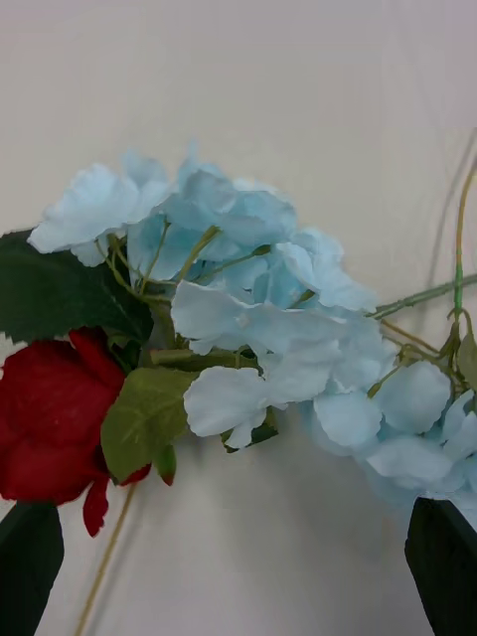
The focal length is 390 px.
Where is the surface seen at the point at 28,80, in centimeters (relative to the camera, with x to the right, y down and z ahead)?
(-12.7, -14.5, 23.5)

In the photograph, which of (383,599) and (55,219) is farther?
(383,599)

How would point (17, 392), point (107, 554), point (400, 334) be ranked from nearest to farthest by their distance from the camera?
point (17, 392) < point (107, 554) < point (400, 334)

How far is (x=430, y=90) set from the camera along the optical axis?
0.876 feet

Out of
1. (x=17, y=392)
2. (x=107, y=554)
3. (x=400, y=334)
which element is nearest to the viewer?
(x=17, y=392)

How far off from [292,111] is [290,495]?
0.239 metres

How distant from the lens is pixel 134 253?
177mm

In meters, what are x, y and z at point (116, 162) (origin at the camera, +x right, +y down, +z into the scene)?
(-0.073, -0.095, 0.235)

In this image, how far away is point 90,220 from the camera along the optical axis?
0.539 ft

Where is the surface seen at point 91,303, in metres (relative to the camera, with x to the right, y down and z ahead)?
(-0.063, -0.006, 0.170)

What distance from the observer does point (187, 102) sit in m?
0.245

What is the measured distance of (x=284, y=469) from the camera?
225 millimetres

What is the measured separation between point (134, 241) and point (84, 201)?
0.087ft

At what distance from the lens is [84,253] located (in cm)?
16.8

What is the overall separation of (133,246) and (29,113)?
13.5 centimetres

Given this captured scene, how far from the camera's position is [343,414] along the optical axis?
0.182 m

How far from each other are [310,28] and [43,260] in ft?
0.781

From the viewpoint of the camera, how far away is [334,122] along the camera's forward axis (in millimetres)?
255

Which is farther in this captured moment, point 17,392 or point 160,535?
point 160,535

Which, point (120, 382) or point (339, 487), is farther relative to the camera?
point (339, 487)

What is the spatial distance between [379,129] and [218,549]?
280mm

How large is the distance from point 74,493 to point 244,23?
0.297 metres

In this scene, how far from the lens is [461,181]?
26.1 cm
